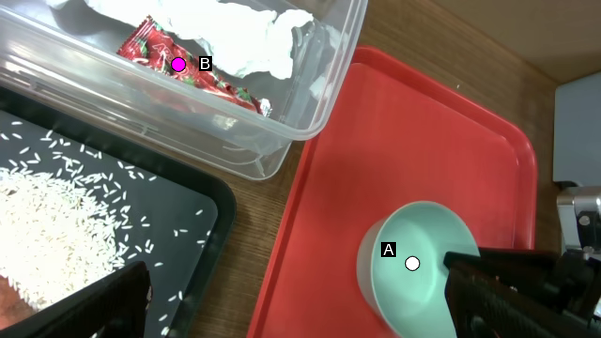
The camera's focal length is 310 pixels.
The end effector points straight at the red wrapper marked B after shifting 11 centimetres left and 4 centimetres up.
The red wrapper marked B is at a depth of 26 centimetres.
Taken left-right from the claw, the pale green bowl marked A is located 11 centimetres right.
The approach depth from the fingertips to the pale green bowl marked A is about 16 centimetres.
